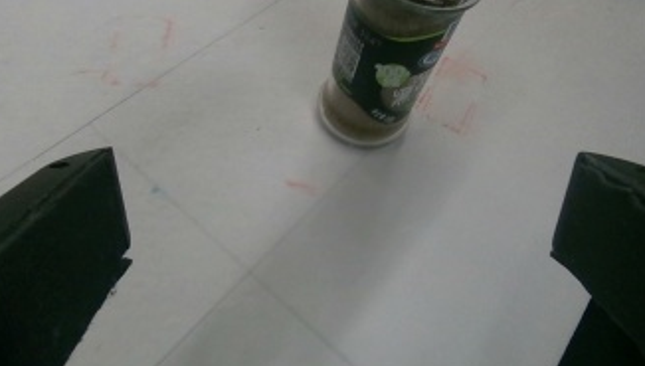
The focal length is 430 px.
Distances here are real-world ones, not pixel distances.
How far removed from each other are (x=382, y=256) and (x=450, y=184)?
4.8cm

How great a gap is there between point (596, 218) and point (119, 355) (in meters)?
0.137

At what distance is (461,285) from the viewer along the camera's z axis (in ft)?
0.544

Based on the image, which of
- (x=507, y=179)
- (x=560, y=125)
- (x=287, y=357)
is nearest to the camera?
(x=287, y=357)

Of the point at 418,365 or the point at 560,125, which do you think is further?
the point at 560,125

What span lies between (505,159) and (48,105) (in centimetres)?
20.2

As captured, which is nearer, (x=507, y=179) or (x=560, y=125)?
(x=507, y=179)

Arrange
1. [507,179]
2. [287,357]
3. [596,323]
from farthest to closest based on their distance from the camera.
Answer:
[507,179] → [596,323] → [287,357]

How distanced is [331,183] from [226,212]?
0.147 feet

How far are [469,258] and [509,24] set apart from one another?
0.502 feet

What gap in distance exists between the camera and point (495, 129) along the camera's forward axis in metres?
0.210

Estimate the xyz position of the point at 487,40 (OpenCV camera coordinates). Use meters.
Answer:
(0.091, -0.078, 0.242)

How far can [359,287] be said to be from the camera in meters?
0.159

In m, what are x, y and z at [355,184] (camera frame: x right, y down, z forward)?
(0.014, 0.001, 0.181)

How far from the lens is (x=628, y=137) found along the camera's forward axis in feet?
0.727

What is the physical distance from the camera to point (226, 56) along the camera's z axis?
20.6 centimetres

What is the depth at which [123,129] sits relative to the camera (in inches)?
6.98

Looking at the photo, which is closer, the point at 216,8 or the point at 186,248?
the point at 186,248

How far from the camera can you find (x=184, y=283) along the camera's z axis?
149 mm

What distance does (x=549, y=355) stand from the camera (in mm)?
157

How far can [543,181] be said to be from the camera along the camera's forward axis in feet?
0.651

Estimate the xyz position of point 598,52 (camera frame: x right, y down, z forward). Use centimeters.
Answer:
(15.9, -7.5, 25.3)

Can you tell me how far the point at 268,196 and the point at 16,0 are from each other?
157 mm
